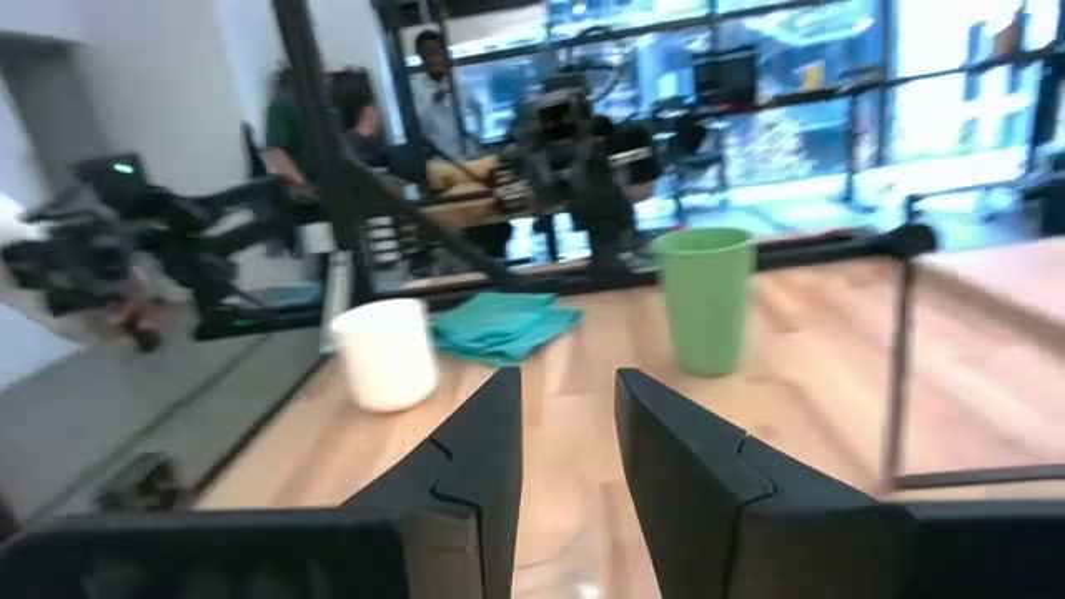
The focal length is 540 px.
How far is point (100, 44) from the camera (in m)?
4.065
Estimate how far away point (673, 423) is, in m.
0.081
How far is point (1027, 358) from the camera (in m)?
0.445
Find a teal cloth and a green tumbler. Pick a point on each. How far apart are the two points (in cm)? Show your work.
Teal cloth: at (501, 325), depth ≈ 66.7 cm
Green tumbler: at (704, 257), depth ≈ 45.2 cm
Gap in the image plane ≈ 19.3 cm
Depth gap = 66.7 - 45.2 = 21.5 cm
Straight-line distance = sqrt(gap in the image plane^2 + depth gap^2) = sqrt(19.3^2 + 21.5^2) = 28.9 cm
